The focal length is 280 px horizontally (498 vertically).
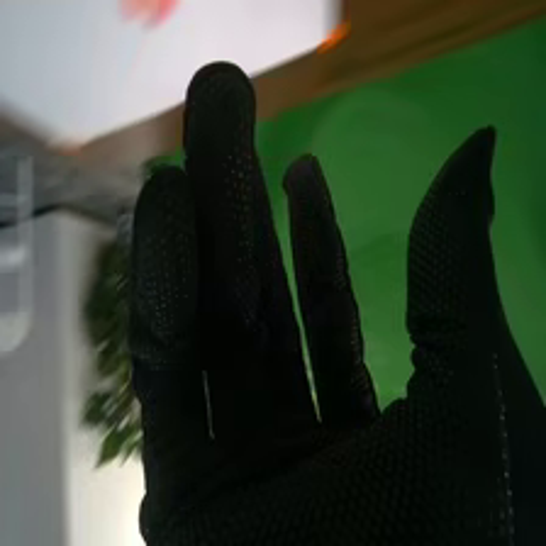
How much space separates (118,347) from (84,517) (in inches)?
36.46

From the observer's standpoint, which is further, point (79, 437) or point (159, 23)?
point (79, 437)

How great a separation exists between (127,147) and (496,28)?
41.2cm

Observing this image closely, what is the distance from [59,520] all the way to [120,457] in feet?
1.728

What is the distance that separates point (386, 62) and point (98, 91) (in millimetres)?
289

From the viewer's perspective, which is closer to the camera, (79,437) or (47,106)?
(47,106)

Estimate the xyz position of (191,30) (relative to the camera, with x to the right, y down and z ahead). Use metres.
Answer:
(-0.068, -0.109, 0.221)

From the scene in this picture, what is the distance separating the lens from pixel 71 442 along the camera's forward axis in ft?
8.299

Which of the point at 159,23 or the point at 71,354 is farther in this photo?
the point at 71,354

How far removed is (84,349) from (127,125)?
9.810 feet

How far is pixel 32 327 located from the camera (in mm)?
2462

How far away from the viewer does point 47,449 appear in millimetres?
2426

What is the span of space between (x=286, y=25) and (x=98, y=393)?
317.7cm

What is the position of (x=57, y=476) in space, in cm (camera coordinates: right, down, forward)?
(-193.2, 102.2, 241.4)

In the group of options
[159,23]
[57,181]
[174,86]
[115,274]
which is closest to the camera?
[159,23]

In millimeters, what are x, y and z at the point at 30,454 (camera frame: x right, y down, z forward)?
(-2172, 914, 2421)

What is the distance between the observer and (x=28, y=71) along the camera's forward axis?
8.85 inches

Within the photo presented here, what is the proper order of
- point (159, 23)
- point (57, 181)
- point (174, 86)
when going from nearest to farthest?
1. point (159, 23)
2. point (174, 86)
3. point (57, 181)

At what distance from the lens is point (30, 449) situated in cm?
242.3

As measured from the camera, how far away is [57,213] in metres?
2.506

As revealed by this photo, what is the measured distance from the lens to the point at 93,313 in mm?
2764

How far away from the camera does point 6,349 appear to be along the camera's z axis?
2.012 m

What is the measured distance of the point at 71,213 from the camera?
2606 mm
